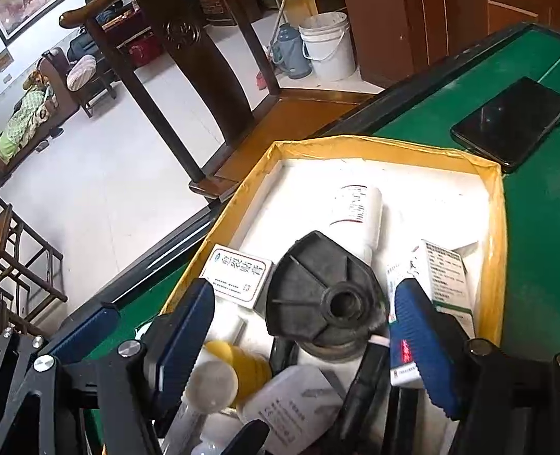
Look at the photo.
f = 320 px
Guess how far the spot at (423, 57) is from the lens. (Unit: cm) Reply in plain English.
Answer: Measured from the camera, the spot at (423, 57) is 120.9 centimetres away.
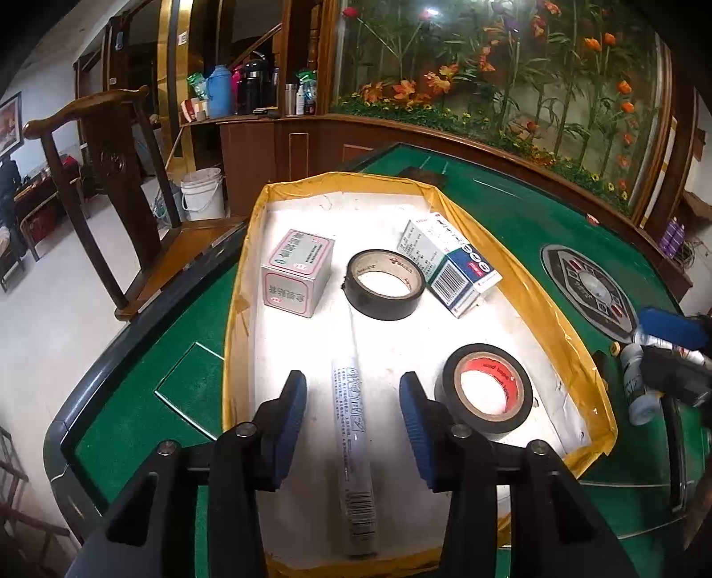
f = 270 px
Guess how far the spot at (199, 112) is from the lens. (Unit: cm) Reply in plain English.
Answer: Measured from the camera, the spot at (199, 112) is 119.2 centimetres away.
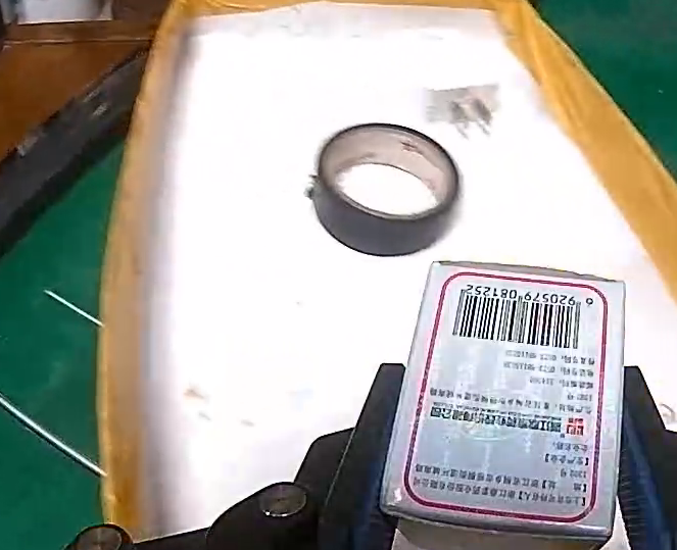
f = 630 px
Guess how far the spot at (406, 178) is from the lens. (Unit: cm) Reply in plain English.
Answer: Measured from the camera, the spot at (406, 178) is 25.3 centimetres away.
